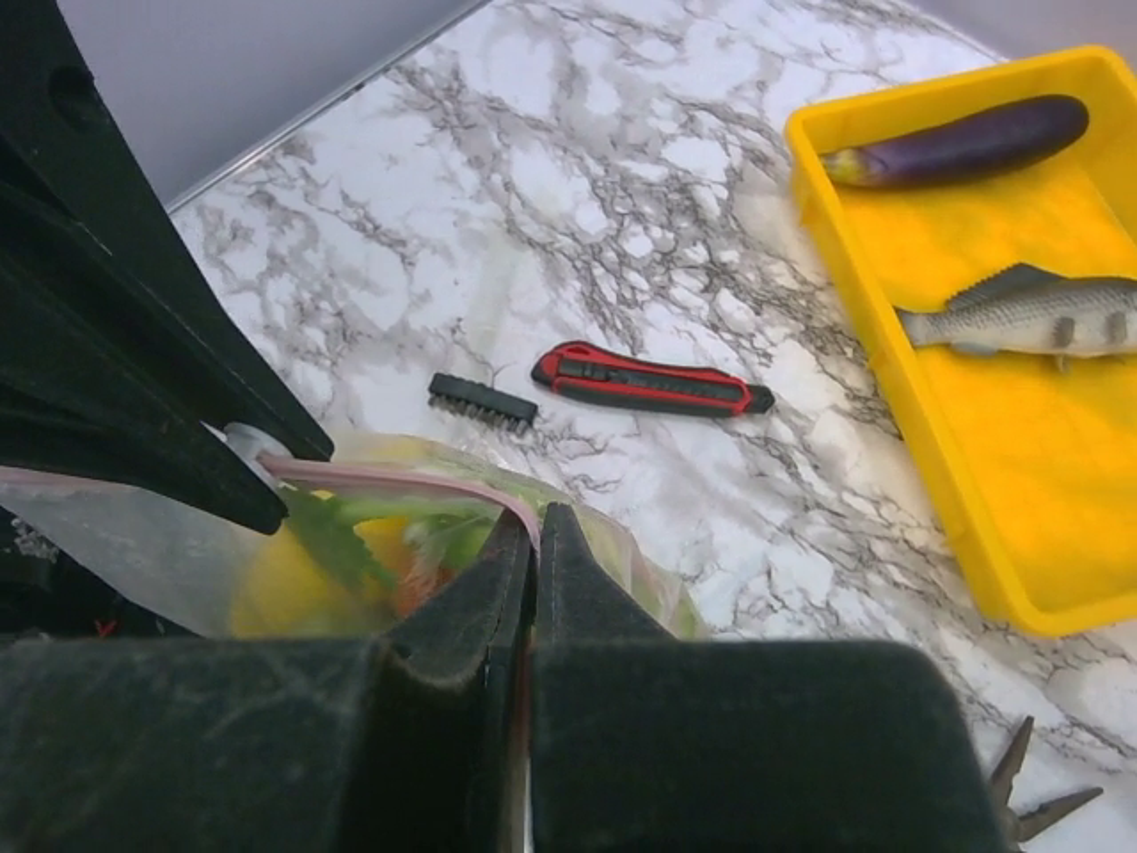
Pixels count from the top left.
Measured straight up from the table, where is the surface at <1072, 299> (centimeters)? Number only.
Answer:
4.1
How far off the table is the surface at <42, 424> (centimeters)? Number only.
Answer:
32.5
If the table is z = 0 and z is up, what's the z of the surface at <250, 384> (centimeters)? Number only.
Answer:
32.3
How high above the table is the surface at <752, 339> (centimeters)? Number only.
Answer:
0.0
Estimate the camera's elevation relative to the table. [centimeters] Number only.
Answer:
43.8
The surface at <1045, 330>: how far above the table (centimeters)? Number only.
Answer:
3.5
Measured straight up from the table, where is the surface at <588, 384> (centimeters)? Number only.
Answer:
1.9
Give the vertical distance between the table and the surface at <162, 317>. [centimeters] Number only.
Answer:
34.2
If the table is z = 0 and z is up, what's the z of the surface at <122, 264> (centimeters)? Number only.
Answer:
35.1
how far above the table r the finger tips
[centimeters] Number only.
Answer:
29.3
